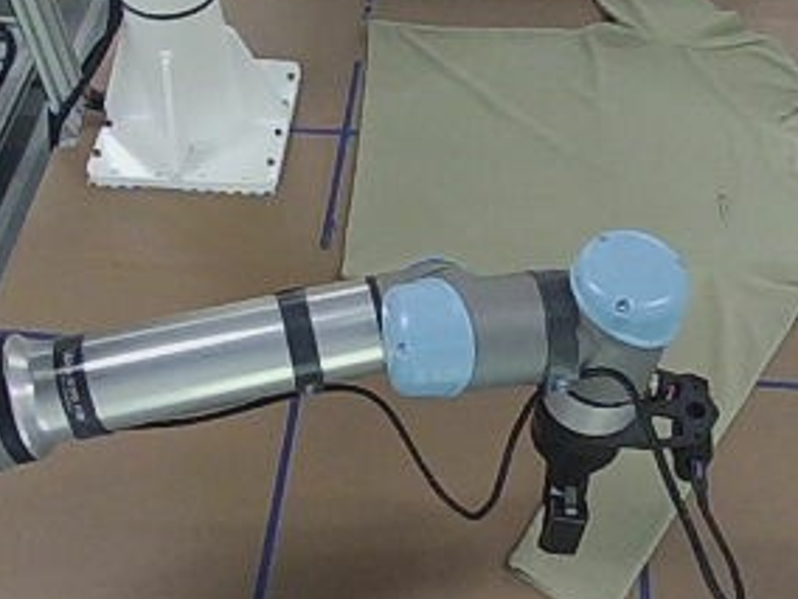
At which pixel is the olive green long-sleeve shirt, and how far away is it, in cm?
(675, 116), 150.0 cm
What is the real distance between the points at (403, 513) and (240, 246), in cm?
44.9
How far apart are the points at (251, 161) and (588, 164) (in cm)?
46.4
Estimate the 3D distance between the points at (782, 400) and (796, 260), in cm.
21.3
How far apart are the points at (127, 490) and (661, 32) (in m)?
1.057
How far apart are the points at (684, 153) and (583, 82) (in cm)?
19.8
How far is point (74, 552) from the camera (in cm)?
109.7
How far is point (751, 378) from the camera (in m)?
1.228
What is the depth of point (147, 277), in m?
1.318
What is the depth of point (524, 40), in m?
1.583
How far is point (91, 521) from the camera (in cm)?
112.2
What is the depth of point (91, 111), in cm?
145.8
